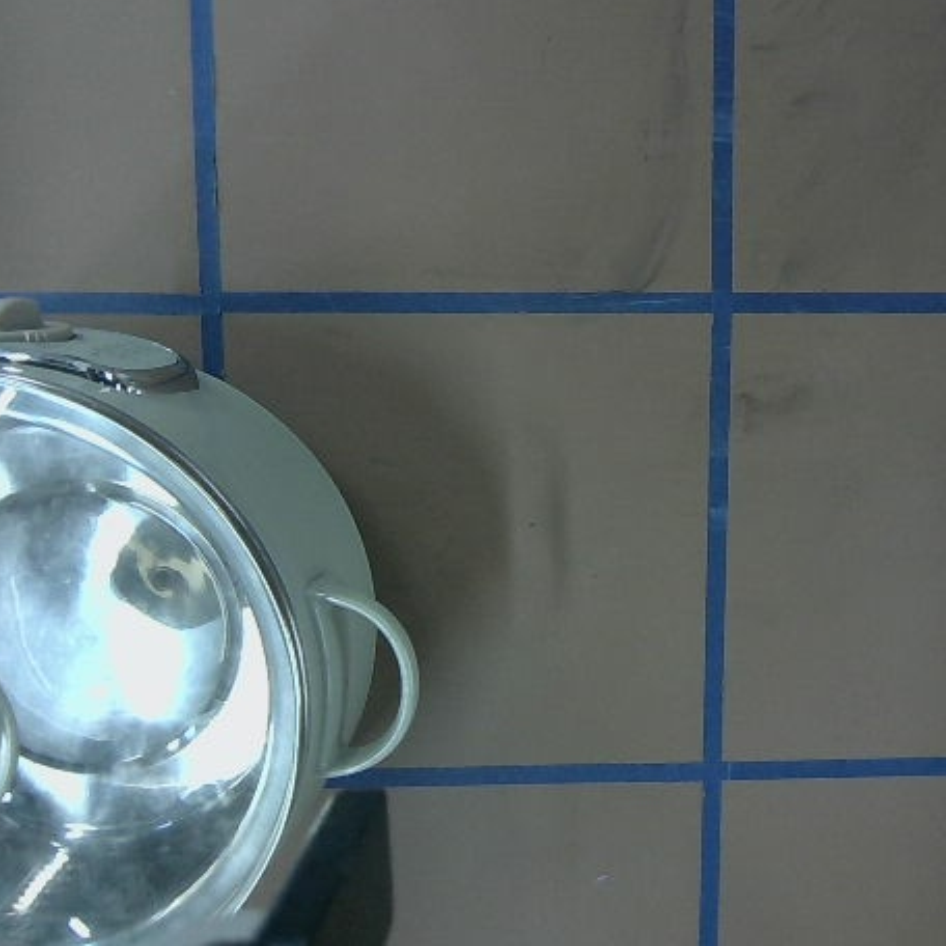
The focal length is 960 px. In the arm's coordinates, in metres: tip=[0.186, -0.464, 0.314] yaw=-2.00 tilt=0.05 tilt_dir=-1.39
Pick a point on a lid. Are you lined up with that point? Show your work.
Lid: pixel (115, 666)
Going straight down, the gripper lands at: (605, 524)
Gap right in the image ≈ -0.218 m
Gap up in the image ≈ -0.050 m
Image right, in the arm's axes = (cos(yaw), sin(yaw)) = (cos(-2.00), sin(-2.00)) = (-0.416, -0.909)
Image up, in the arm's axes = (-sin(yaw), cos(yaw)) = (0.909, -0.416)
Move = gap right × image right + gap up × image up = -0.218 × (-0.416, -0.909) + (-0.050) × (0.909, -0.416) = (0.045, 0.219) m
Goal = tip + move = (0.186, -0.464) + (0.045, 0.219) = (0.231, -0.245) m
Distance to move = √(0.045² + 0.219²) = 0.224 m
Lined up (within 0.02 m)? 0.224 ≥ 0.02, so no
